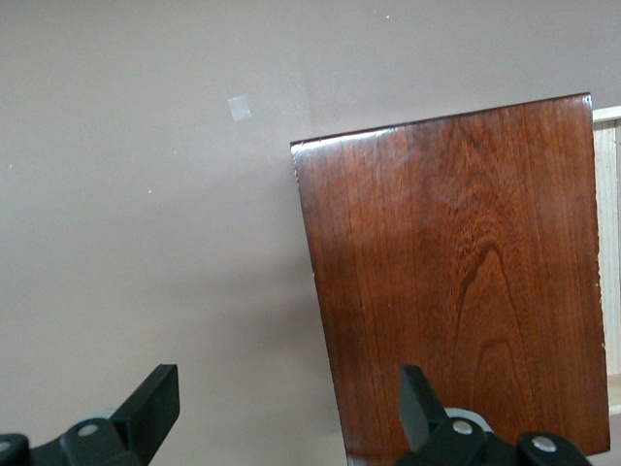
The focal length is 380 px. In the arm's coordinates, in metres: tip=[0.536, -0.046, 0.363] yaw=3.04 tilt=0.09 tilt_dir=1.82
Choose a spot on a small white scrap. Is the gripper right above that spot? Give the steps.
Small white scrap: pixel (238, 104)
Spot straight below the gripper: (298, 235)
Offset right in the picture ≈ -0.075 m
Offset up in the picture ≈ 0.178 m
Picture right, in the arm's axes = (cos(yaw), sin(yaw)) = (cos(3.04), sin(3.04)) = (-0.995, 0.101)
Picture up, in the arm's axes = (-sin(yaw), cos(yaw)) = (-0.101, -0.995)
Move = offset right × picture right + offset up × picture up = -0.075 × (-0.995, 0.101) + 0.178 × (-0.101, -0.995) = (0.057, -0.185) m
New position = tip + move = (0.536, -0.046) + (0.057, -0.185) = (0.593, -0.231) m
Distance to move = √(0.057² + (-0.185)²) = 0.194 m
Lined up (within 0.02 m)? 0.194 ≥ 0.02, so no
